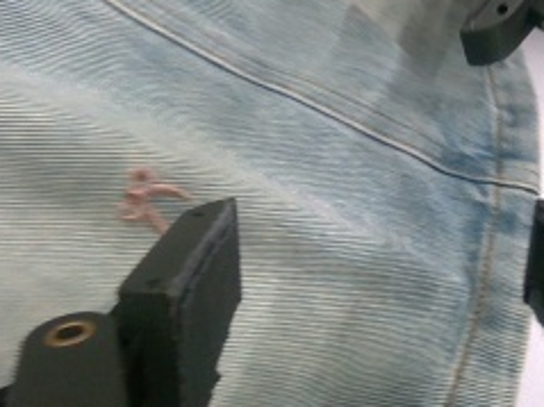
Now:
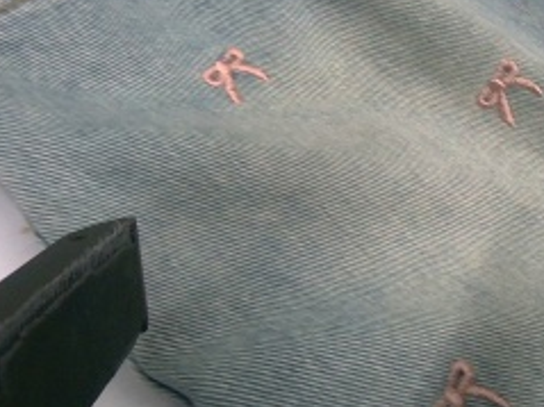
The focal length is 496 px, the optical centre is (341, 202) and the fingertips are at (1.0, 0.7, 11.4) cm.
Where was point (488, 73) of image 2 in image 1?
[120, 184]
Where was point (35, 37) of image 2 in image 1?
out of view
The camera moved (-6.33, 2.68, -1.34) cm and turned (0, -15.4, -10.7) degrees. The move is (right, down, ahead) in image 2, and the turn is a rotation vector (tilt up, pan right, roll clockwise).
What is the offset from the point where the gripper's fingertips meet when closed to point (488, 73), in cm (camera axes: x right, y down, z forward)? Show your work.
Match in image 1: (120, 184)
Lens distortion: small
Corrected for the turn = (120, 184) rotated by (0, 15.4, 10.7) degrees = (272, 160)
Disparity in x = 272 - 488 = -216 px
Pixels from centre = 272 - 341 = -69 px
Depth = (focal length * move right - pixels from centre * move ahead) / disparity = (496 * (-6.33) - (-69) * (-1.34)) / (-216) = (-3139.68 - 92.46) / (-216) = -3232.14 / (-216) = 15.0 cm
Right of the camera = (x - centre x) * depth / focal length = (488 - 341) * 15.0 / 496 = 4.4 cm
Down from the camera = (y - centre y) * depth / focal length = (73 - 202) * 15.0 / 496 = -3.9 cm
From the fingertips = (right, down, depth) - fingertips = (4.4, -3.9, 15.0) - (1.0, 0.7, 11.4) = (3.4, -4.6, 3.6) cm
Between the fingers? no
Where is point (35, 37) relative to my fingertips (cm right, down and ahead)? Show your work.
Match in image 1: out of view, so can't triangulate
Estimated depth ~ 12.3 cm
Right of the camera ~ -7.7 cm
Down from the camera ~ -4.2 cm
From the fingertips = (right, down, depth) - fingertips = (-7.7, -4.2, 12.3) - (1.0, 0.7, 11.4) = (-8.7, -4.9, 0.9) cm
Between the fingers? no
